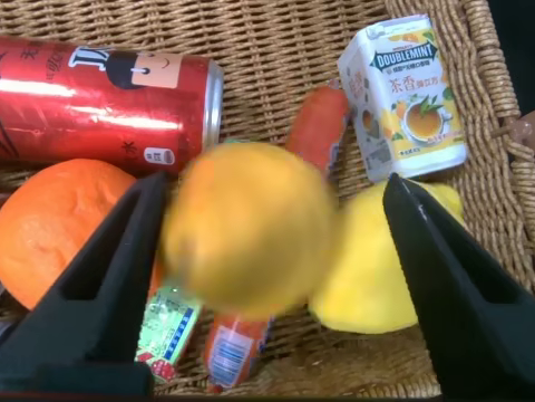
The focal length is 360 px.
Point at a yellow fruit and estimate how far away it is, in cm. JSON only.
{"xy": [247, 238], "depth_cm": 11.7}
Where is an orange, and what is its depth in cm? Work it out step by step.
Pixel: (50, 217)
Edges: (0, 279), (95, 160)
Size in the image = √((95 - 0)² + (279 - 160)²) = 152 px
True size ≈ 5.5 cm
Depth = focal length · true size / size in the image = 360 · 5.5 / 152 = 13.0 cm
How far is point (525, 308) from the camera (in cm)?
7.4
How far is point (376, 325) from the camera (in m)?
0.162
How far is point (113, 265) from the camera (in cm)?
8.7
